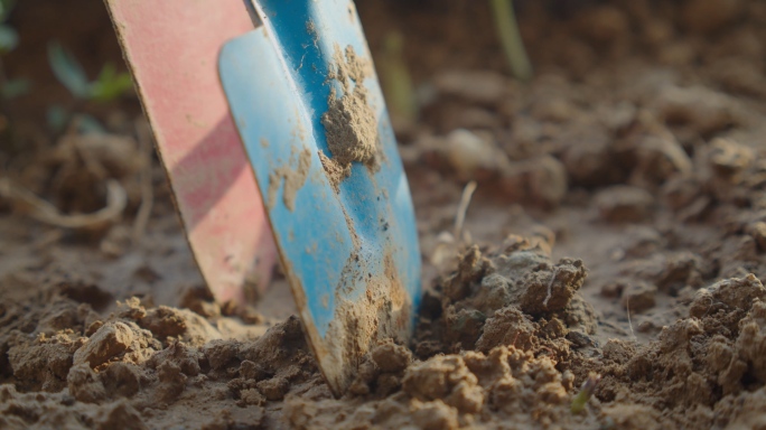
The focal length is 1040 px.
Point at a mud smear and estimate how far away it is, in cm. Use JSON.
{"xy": [349, 117], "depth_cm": 40.5}
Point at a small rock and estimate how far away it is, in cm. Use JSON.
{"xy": [473, 153], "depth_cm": 56.0}
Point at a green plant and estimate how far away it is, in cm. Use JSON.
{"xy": [81, 81], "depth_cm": 56.7}
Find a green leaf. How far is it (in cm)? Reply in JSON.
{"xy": [68, 71], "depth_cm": 56.5}
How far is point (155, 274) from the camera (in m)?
0.49
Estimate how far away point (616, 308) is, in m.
0.45
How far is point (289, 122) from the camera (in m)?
0.38
